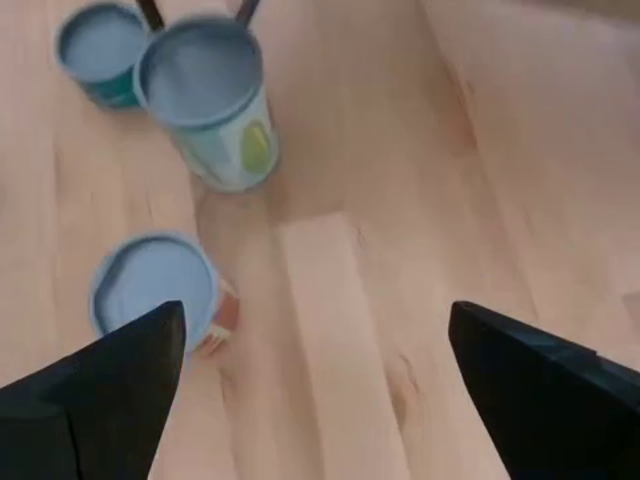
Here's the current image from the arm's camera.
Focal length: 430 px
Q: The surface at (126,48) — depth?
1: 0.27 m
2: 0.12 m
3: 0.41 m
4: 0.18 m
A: 1
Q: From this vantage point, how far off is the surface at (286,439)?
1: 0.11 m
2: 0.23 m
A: 2
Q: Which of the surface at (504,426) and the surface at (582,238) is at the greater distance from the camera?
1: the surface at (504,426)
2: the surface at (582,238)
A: 2
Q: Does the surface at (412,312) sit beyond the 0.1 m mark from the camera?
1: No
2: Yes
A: 2
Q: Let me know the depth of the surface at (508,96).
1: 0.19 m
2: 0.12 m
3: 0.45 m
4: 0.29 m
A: 4
